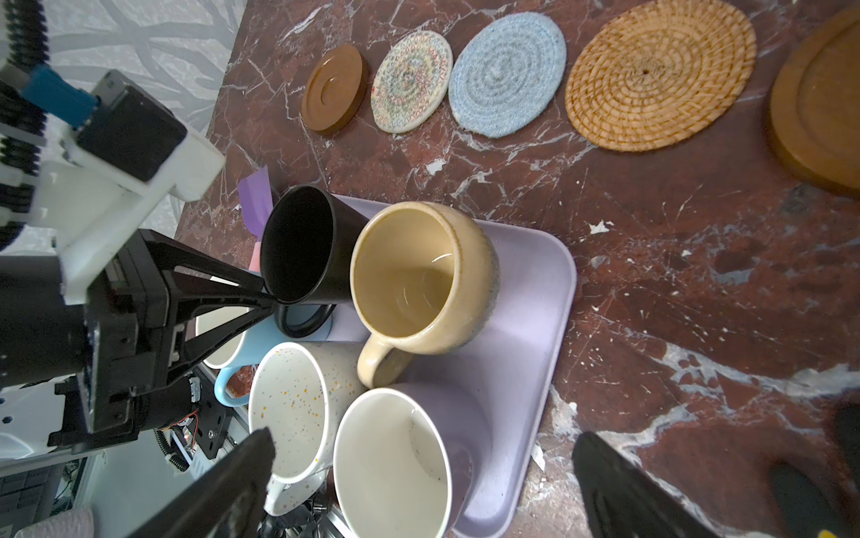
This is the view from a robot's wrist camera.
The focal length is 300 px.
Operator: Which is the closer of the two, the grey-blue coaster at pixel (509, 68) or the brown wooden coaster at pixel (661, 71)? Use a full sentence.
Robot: Looking at the grey-blue coaster at pixel (509, 68) and the brown wooden coaster at pixel (661, 71), the camera sits closer to the brown wooden coaster.
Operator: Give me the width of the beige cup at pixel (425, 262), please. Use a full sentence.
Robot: The span of the beige cup at pixel (425, 262) from edge to edge is 99 mm.
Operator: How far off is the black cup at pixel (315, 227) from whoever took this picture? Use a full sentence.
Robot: The black cup at pixel (315, 227) sits 271 mm from the camera.
